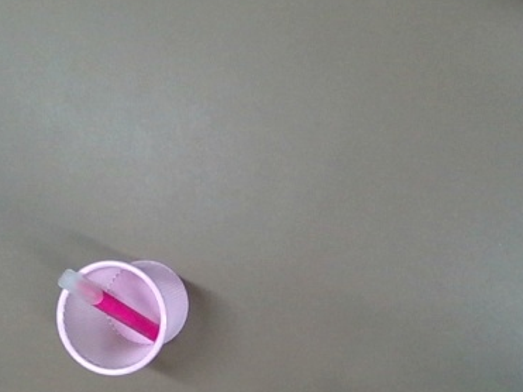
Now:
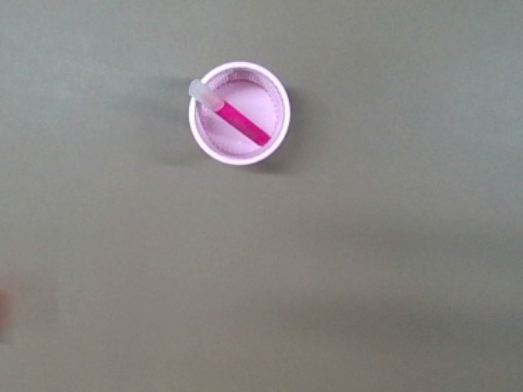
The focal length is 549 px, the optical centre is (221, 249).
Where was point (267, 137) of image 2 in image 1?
[159, 332]
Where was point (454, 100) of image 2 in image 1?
[379, 359]
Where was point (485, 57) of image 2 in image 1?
[426, 324]
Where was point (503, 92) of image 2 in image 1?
[437, 368]
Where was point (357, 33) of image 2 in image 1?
[292, 253]
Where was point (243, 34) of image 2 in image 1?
[172, 216]
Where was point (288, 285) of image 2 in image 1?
out of view
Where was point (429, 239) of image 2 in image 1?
out of view
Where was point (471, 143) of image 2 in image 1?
out of view
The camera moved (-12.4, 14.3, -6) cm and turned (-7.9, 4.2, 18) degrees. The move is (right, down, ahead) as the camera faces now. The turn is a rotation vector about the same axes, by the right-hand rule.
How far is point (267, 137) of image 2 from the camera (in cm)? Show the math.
Match in image 1: (159, 332)
Lens distortion: small
Corrected for the turn = (159, 332) rotated by (7.9, -4.2, -18) degrees = (137, 279)
Parallax in y = 279 - 137 = 142 px
Pixels from centre = 279 - 249 = 30 px
Depth = (focal length * move down - pixels from centre * move ahead) / parallax = (549 * 14.3 - 30 * (-6)) / 142 = (7850.7 - (-180)) / 142 = 8030.7 / 142 = 56.6 cm
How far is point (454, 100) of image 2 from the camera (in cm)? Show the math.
Match in image 1: (379, 359)
Lens distortion: small
Corrected for the turn = (379, 359) rotated by (7.9, -4.2, -18) degrees = (349, 236)
Parallax in y = 236 - 100 = 136 px
Pixels from centre = 236 - 249 = -13 px
Depth = (focal length * move down - pixels from centre * move ahead) / parallax = (549 * 14.3 - (-13) * (-6)) / 136 = (7850.7 - 78) / 136 = 7772.7 / 136 = 57.2 cm
